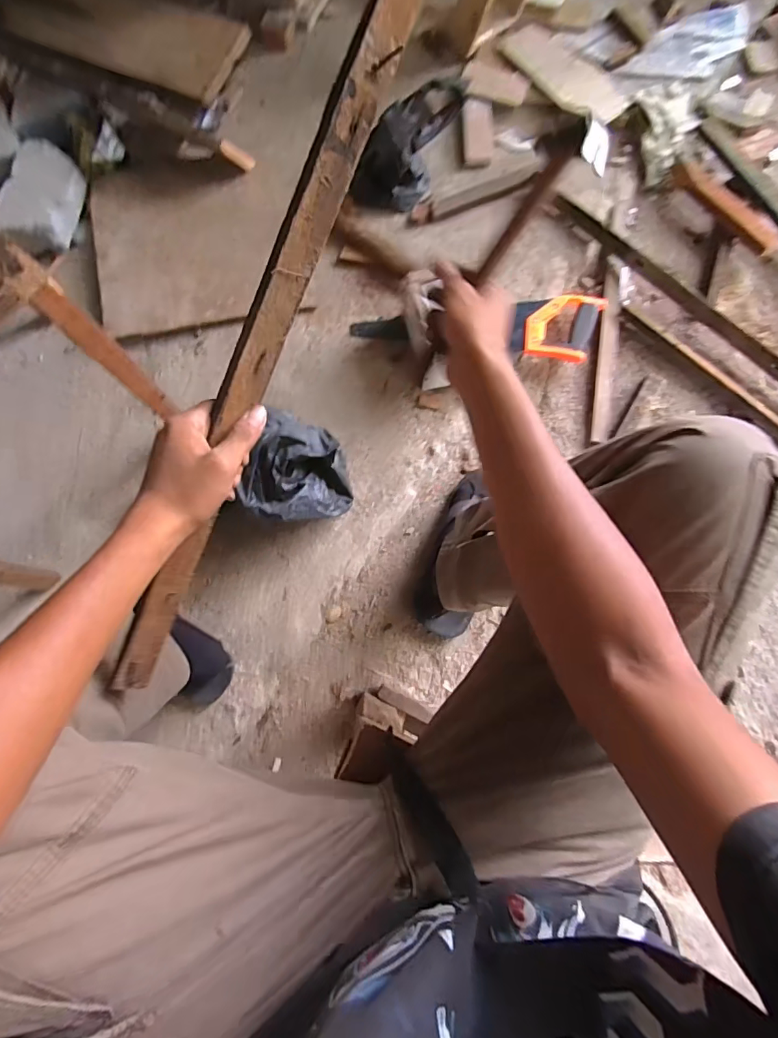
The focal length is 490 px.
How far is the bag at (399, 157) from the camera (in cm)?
87.4
